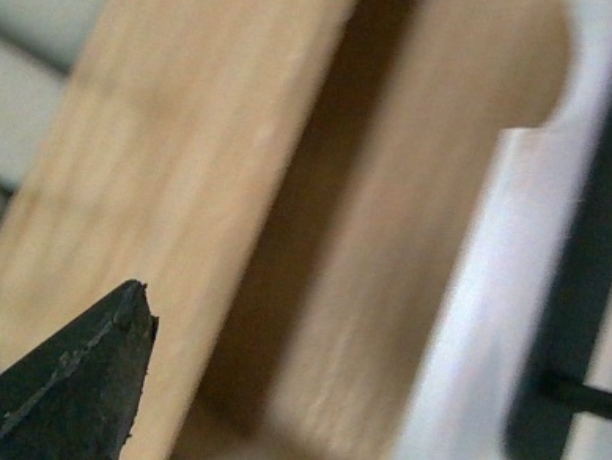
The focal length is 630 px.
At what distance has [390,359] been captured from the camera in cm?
24.4

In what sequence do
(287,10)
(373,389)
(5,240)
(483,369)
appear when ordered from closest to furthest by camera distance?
1. (483,369)
2. (287,10)
3. (373,389)
4. (5,240)

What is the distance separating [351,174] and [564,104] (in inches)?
6.06

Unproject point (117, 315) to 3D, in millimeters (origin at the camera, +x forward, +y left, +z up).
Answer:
(92, 27, -12)

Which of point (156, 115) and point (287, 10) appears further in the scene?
point (156, 115)

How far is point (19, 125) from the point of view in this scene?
1.334 feet

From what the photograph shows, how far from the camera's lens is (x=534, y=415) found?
15.2cm

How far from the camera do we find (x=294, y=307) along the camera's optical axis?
0.951ft

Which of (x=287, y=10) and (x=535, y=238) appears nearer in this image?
(x=535, y=238)

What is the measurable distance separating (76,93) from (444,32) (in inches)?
9.32

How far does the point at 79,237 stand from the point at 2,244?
119mm

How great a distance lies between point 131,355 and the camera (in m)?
0.098

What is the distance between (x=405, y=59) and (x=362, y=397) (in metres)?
0.157

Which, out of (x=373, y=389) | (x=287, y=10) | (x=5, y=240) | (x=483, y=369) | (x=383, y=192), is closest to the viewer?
(x=483, y=369)

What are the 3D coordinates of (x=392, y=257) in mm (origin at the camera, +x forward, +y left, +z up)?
(260, -36, -11)

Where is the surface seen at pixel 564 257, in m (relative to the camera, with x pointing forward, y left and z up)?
(0.149, -0.063, -0.007)

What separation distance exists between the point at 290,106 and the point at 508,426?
0.116m

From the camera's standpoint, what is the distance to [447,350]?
139mm

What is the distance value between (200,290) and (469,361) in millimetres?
93

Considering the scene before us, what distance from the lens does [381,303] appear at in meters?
0.256

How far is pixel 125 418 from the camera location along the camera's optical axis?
0.097m

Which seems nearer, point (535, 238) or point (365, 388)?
point (535, 238)

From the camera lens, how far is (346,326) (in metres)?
0.264
